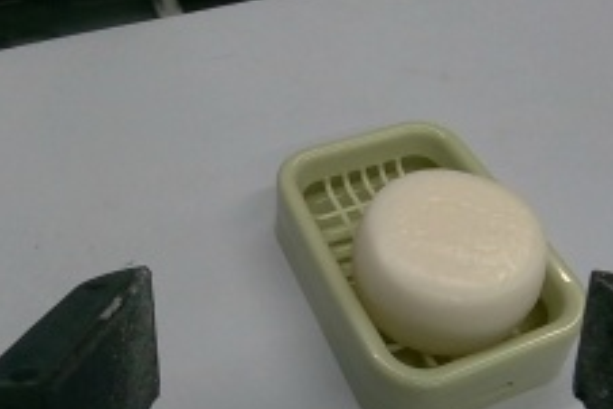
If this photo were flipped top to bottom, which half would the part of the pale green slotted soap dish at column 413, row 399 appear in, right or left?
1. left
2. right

2.

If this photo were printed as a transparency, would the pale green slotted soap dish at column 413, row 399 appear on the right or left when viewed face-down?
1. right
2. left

2.

